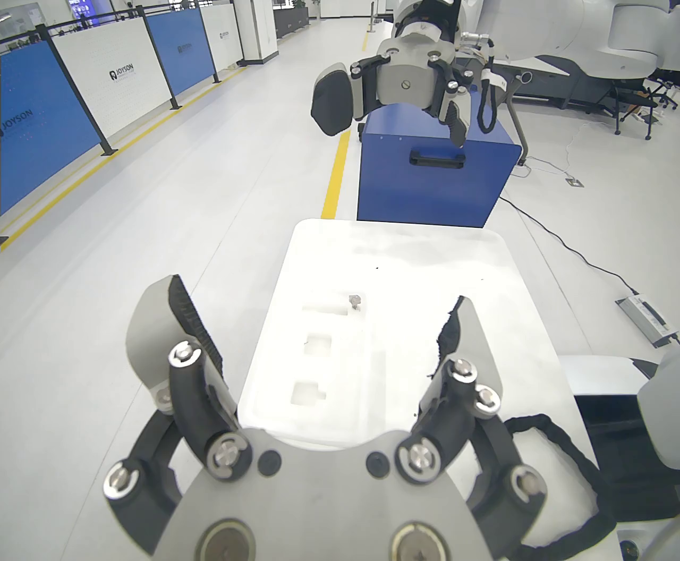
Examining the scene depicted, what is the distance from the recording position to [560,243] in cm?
154.8

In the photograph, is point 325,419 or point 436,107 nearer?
point 436,107

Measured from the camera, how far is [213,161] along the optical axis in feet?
7.748

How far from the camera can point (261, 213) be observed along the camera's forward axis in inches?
71.43

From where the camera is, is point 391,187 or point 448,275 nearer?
point 448,275

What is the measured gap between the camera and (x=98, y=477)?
2.837ft

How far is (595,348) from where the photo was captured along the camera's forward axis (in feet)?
3.624

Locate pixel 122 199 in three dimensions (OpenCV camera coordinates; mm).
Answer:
(-1676, -711, 2026)

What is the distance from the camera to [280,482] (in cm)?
5.2

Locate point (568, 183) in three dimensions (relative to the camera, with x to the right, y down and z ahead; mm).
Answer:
(2026, -849, 1985)

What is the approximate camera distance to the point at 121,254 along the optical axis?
1.606 m

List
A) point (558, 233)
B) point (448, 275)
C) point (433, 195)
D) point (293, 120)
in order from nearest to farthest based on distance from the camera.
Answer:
1. point (448, 275)
2. point (433, 195)
3. point (558, 233)
4. point (293, 120)

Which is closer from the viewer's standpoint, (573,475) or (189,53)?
(573,475)

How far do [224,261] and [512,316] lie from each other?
56.53 inches

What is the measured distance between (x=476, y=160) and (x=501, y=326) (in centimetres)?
43.7

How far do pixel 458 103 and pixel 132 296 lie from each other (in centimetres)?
169.2

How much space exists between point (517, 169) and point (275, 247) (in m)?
2.203

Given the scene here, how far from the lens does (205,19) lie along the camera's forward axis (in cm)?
372.8

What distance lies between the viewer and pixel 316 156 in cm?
232.2

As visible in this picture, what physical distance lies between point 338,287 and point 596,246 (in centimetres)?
196.3

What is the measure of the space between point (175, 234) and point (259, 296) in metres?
0.855

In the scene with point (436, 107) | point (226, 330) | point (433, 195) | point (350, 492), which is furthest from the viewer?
point (226, 330)

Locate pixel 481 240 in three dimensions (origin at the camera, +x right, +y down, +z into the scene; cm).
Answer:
(43.8, -12.6, 70.1)
